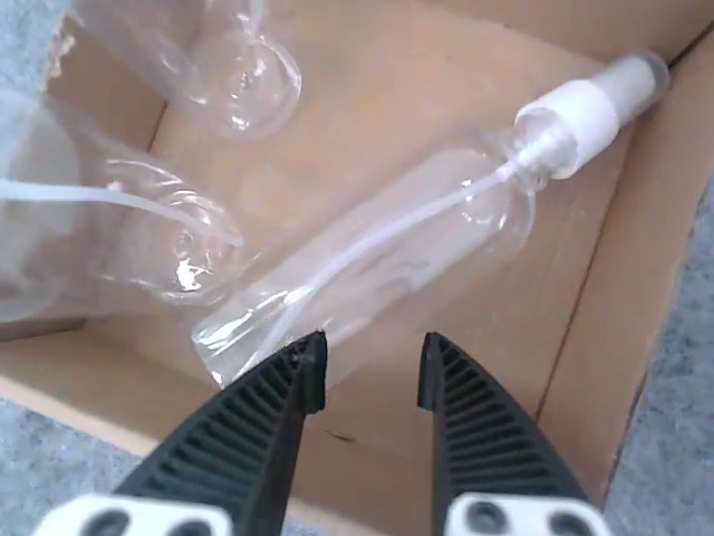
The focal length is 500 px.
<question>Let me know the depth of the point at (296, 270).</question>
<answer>approximately 17.6 centimetres</answer>
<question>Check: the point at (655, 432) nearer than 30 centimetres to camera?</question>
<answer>yep</answer>
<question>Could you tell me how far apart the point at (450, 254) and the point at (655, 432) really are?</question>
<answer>approximately 8.5 centimetres</answer>
